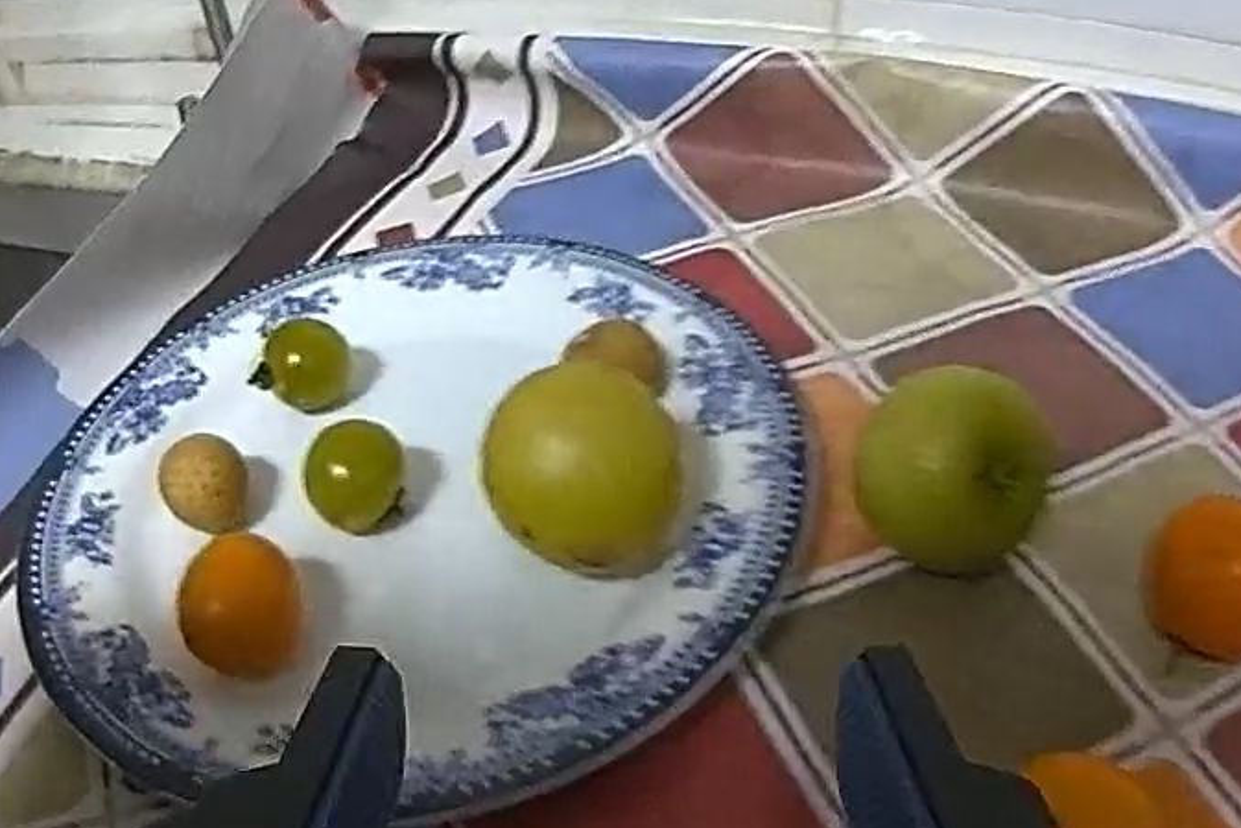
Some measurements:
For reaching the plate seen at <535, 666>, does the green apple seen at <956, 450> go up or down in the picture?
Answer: Down.
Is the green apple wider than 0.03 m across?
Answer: Yes.
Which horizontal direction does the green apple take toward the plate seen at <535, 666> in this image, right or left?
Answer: Left.
